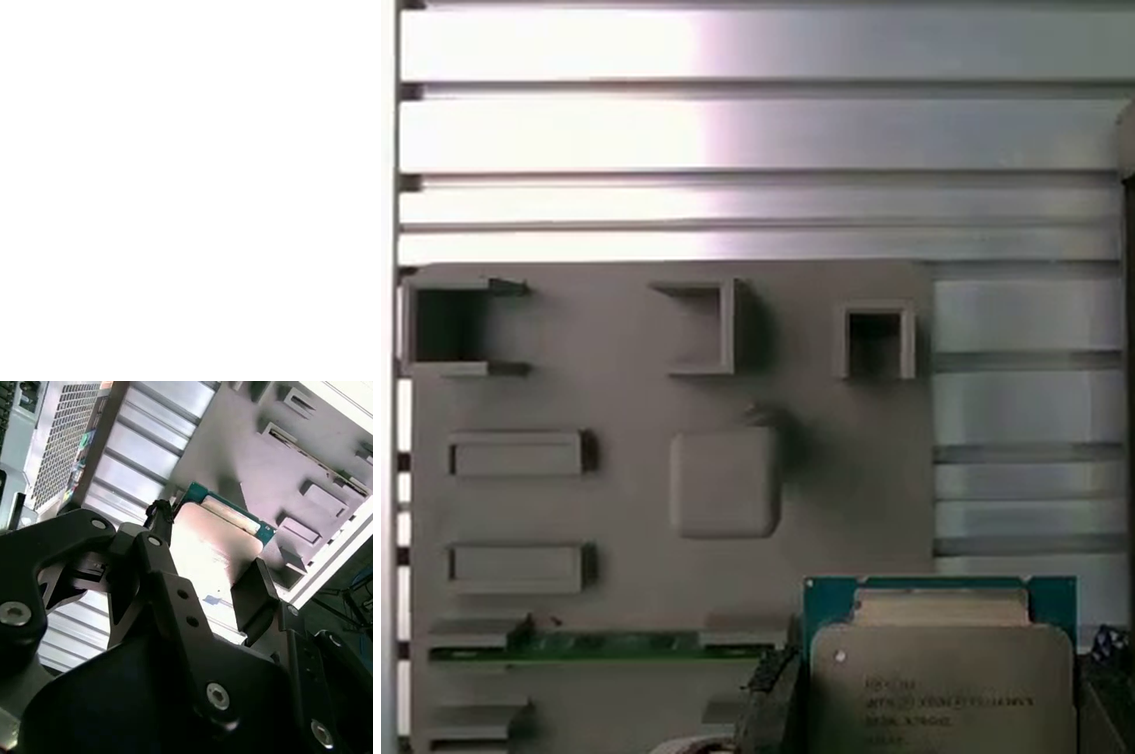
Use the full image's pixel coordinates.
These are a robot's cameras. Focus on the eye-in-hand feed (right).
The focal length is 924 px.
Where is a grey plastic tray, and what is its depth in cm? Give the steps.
Location: (611, 388)
Opposite edges: (412, 515), (934, 509)
Apparent span = √((934 − 412)² + (515 − 509)²) = 522 px
Actual span ≈ 21.9 cm
Distance from the camera = focal length × actual span ÷ apparent span = 924 × 21.9 ÷ 522 = 38.8 cm
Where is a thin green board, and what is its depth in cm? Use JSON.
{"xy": [611, 637], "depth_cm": 37.8}
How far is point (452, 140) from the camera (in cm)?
39.5
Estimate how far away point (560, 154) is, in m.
0.396
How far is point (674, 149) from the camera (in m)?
0.398
